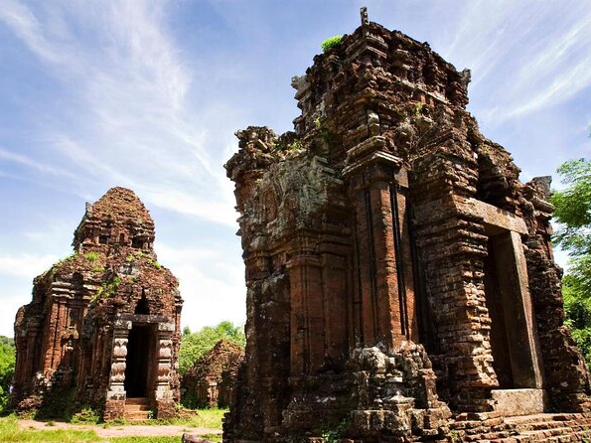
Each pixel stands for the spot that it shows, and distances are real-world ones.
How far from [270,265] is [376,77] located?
412cm

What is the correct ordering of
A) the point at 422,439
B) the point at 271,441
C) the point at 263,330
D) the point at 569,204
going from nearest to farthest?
the point at 422,439, the point at 271,441, the point at 263,330, the point at 569,204

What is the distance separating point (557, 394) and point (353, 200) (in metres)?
4.71

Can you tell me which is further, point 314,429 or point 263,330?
point 263,330

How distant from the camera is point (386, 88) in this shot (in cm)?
970

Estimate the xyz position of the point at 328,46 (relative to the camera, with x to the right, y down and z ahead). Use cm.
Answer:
(77, -414, 1215)

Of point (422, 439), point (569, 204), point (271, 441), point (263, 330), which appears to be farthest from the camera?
point (569, 204)

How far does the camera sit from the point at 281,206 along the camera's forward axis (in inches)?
379

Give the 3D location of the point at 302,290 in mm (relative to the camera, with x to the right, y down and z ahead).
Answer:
(119, 1184, 8815)

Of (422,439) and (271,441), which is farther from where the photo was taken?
(271,441)

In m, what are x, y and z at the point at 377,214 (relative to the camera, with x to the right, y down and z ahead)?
(1.29, -0.12, 8.04)

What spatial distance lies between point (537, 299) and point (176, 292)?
56.0 feet

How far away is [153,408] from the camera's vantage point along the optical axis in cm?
1905

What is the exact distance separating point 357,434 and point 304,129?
290 inches

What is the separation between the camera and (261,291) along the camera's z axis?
32.4 ft

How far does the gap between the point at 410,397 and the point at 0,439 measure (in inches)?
466

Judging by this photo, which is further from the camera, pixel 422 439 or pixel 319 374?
pixel 319 374

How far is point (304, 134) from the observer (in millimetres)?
11355

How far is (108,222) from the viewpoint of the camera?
27.6m

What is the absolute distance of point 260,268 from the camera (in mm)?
10202

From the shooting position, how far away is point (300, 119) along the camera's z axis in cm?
1238

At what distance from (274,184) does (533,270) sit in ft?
16.8

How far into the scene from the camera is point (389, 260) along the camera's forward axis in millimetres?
7739
